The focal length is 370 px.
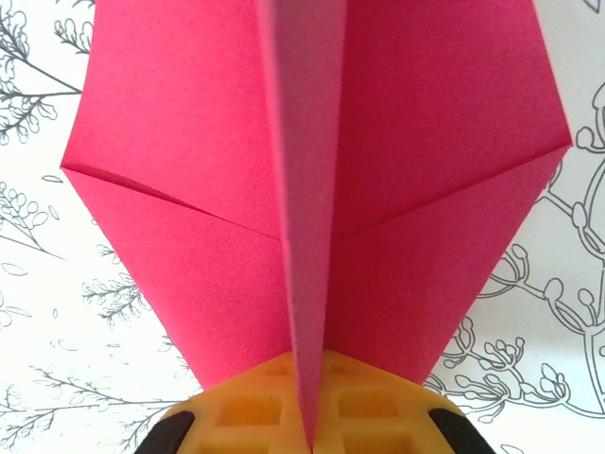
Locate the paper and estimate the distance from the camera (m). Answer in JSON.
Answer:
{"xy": [189, 180], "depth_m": 0.078}

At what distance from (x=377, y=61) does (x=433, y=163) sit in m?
0.02

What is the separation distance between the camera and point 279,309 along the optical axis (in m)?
0.09

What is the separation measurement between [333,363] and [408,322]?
0.067ft

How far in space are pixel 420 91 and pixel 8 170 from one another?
0.09 m

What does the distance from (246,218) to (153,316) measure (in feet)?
0.12

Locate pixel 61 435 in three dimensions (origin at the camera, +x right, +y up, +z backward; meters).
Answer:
(-0.072, -0.061, -0.107)

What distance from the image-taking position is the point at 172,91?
7.3 cm

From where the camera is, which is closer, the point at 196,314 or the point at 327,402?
the point at 327,402

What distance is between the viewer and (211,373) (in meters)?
0.09

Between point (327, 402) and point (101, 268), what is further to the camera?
point (101, 268)

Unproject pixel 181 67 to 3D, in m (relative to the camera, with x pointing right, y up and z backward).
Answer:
(-0.024, 0.031, -0.071)

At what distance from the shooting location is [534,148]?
7.4 centimetres

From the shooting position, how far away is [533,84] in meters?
0.07

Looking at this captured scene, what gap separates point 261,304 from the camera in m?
0.09

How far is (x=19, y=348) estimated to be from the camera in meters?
0.10

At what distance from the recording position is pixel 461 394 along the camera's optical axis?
9.4cm
